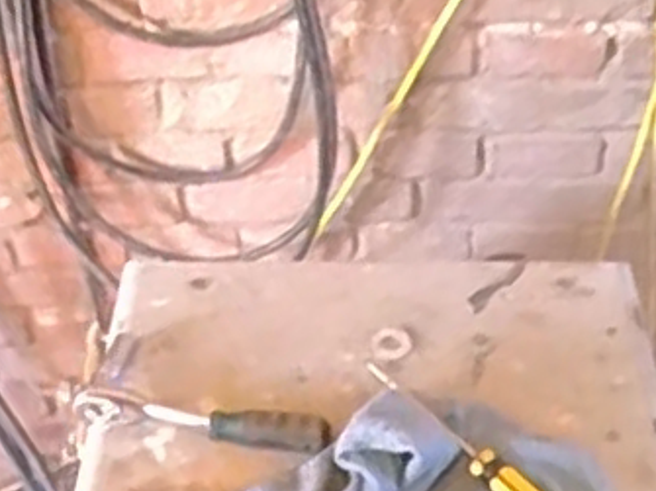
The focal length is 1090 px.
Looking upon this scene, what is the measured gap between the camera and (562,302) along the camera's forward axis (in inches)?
29.20

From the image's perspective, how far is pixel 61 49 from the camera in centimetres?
114.3

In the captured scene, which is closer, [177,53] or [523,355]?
[523,355]

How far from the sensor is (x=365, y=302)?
750 millimetres

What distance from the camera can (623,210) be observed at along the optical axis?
120.3cm

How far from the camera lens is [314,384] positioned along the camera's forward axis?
69.3 centimetres

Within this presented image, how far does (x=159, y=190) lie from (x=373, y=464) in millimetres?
699

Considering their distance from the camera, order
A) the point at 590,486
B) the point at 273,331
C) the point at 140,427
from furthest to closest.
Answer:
the point at 273,331
the point at 140,427
the point at 590,486

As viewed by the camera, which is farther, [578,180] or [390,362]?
[578,180]

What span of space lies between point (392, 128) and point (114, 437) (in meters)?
0.589

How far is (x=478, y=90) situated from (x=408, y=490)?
2.045ft

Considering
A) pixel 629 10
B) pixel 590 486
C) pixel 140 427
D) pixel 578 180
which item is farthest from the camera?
pixel 578 180

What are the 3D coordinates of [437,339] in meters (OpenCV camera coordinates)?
(0.072, 0.062, 0.718)

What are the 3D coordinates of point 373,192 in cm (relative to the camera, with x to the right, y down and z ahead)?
(5.0, -5.9, 121.9)

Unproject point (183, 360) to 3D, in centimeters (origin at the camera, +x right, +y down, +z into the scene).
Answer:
(-9.3, 7.5, 71.7)

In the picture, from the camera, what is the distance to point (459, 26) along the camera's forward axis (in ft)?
3.559

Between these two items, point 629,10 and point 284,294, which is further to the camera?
point 629,10

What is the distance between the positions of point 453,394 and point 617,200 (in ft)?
1.915

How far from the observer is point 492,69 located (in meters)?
1.125

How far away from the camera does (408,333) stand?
719mm

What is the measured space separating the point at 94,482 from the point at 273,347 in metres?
0.145

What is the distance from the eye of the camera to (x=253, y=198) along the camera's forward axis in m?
1.260

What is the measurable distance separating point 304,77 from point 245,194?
19.8 cm
